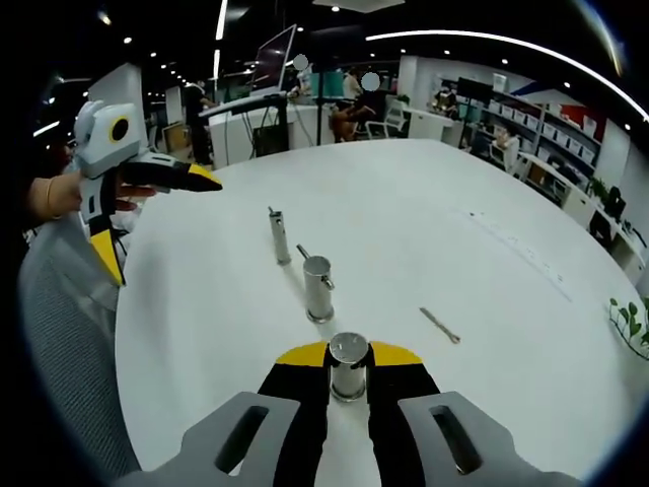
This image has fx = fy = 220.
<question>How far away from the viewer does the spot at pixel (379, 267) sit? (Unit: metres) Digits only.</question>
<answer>0.241</answer>
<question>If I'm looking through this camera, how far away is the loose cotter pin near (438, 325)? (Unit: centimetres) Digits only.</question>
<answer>18.3</answer>
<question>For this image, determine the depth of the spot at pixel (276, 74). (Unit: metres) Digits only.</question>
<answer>0.479</answer>
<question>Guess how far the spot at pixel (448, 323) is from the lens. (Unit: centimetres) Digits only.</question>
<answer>18.5</answer>
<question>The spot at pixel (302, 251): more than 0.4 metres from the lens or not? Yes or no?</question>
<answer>No.</answer>
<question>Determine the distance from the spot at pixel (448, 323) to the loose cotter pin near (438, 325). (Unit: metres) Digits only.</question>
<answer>0.013</answer>
